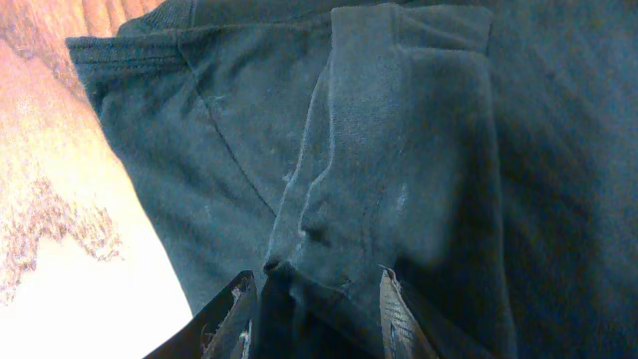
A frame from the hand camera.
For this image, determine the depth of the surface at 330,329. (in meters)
approximately 0.103 m
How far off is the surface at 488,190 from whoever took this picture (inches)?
approximately 4.5 in
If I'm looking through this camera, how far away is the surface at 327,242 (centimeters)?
approximately 10.6 cm
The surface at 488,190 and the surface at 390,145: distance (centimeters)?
approximately 3.9 cm
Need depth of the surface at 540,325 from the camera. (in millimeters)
approximately 106 mm
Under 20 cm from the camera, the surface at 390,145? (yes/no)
yes
